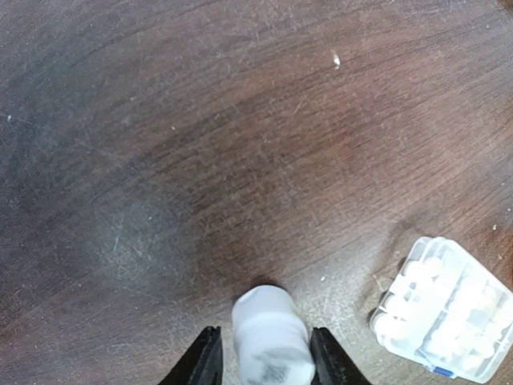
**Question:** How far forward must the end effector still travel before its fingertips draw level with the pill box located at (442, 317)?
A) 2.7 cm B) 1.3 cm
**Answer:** A

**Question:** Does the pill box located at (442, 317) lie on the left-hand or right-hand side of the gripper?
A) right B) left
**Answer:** A

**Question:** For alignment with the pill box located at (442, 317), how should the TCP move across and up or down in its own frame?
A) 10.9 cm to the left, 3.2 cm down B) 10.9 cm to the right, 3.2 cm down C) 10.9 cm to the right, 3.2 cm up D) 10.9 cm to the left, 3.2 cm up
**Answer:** B

